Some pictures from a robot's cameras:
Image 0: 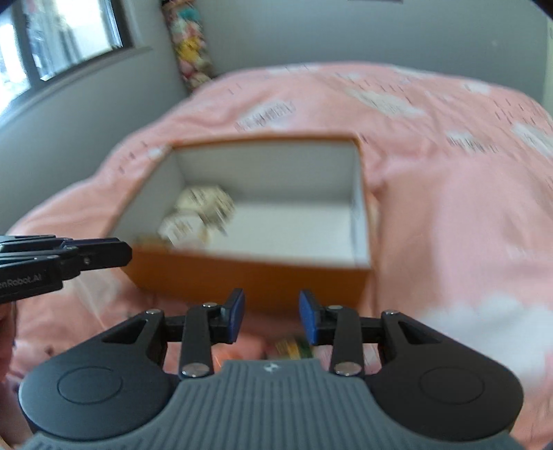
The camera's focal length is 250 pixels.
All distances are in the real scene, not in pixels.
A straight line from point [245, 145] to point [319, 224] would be 16 centimeters long.
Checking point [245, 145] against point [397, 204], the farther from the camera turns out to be point [245, 145].
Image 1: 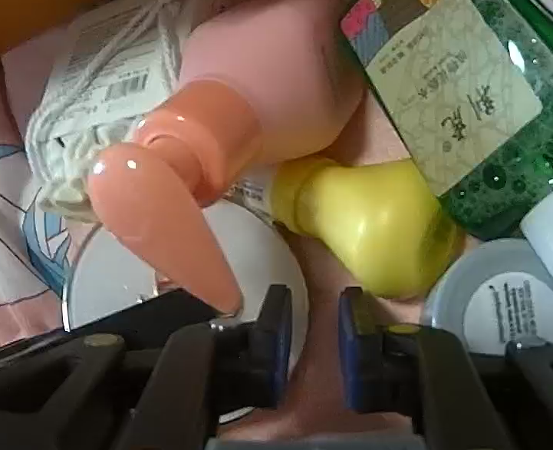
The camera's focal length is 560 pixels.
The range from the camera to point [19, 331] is 25 centimeters.
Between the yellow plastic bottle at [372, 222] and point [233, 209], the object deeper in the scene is point [233, 209].
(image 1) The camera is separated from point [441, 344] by 9 centimeters.
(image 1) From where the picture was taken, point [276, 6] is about 16 centimeters away.
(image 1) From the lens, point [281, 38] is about 15 centimeters away.
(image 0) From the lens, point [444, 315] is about 18 centimeters away.
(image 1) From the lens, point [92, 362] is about 9 centimeters away.
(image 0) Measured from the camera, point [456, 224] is 22 centimeters away.
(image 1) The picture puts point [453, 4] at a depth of 13 centimeters.
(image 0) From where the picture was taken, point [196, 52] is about 172 centimeters away.
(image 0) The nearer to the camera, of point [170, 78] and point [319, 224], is point [319, 224].
